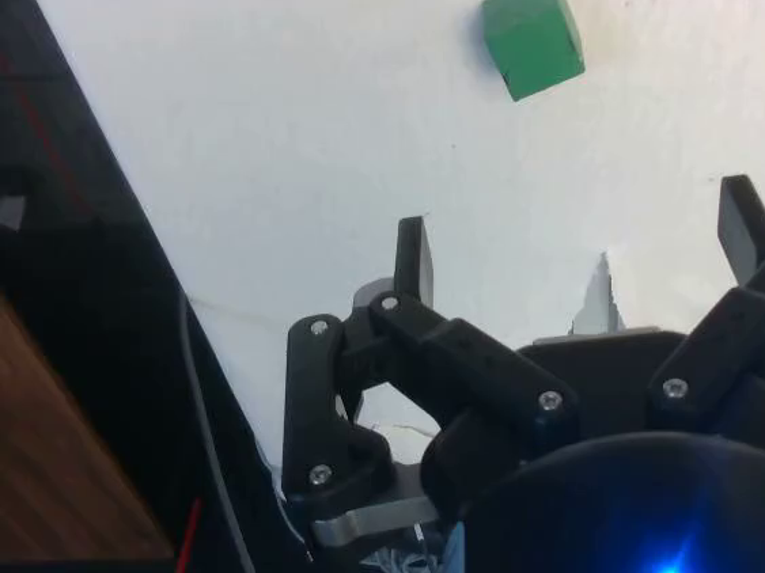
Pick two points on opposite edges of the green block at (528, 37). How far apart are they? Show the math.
Actual size ≈ 5.2 cm
Edges: (491, 52), (572, 20)
Size in pixels = √((572 - 491)² + (52 - 20)²) = 87 px
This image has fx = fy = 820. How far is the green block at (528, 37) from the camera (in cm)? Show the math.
Depth = focal length × actual size / size in pixels = 820 × 5.2 / 87 = 49.0 cm
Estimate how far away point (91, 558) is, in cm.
114.1
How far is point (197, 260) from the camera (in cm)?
71.6
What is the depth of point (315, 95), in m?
0.594
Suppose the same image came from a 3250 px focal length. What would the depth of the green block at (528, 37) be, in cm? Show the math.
Depth = focal length × actual size / size in pixels = 3250 × 5.2 / 87 = 194.3 cm
